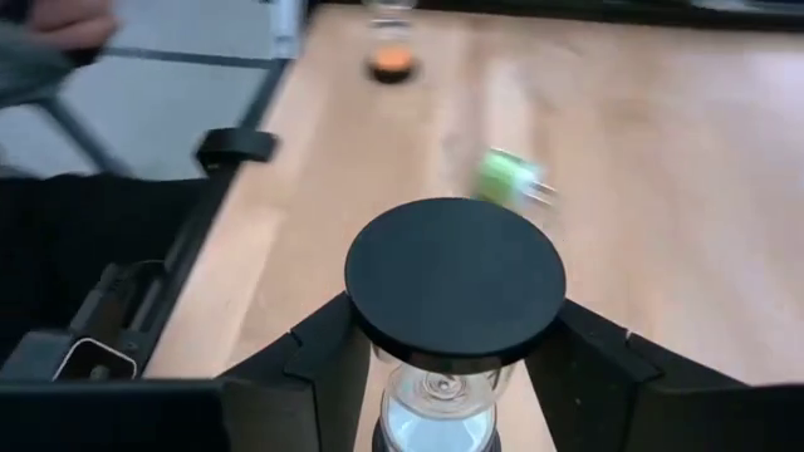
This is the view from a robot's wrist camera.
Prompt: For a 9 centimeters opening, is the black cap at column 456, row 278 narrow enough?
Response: Yes.

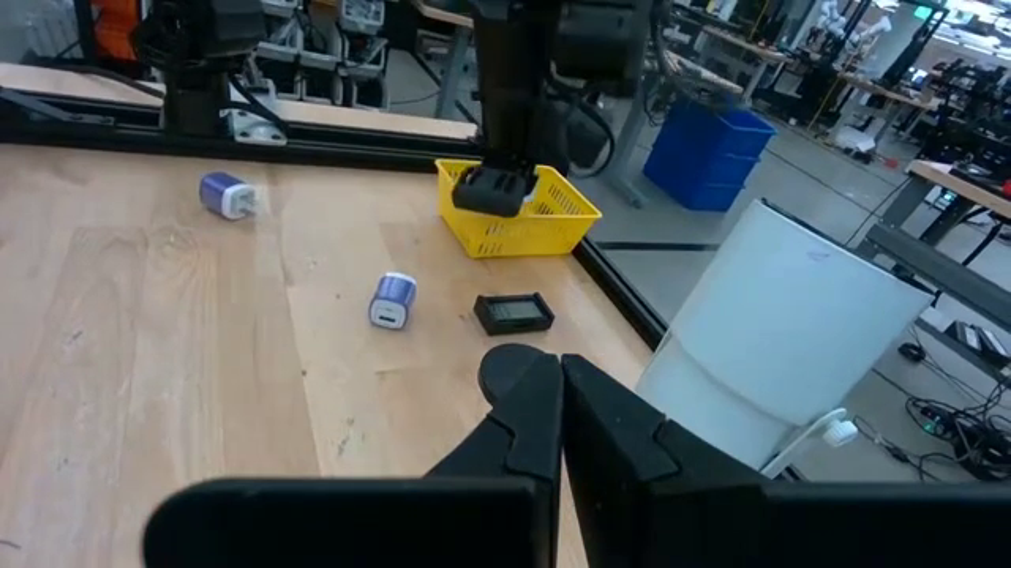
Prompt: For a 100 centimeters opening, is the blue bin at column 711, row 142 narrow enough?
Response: Yes.

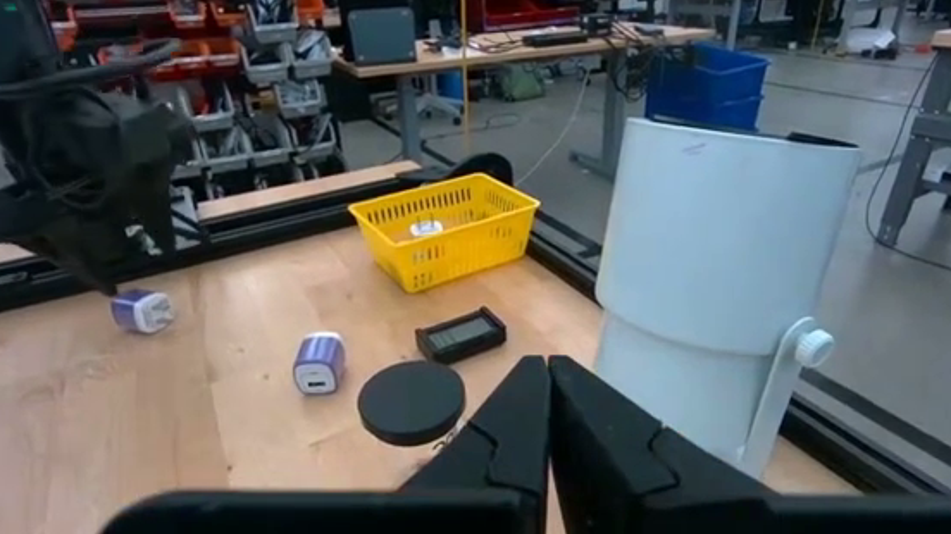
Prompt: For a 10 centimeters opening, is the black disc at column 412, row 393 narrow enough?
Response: Yes.

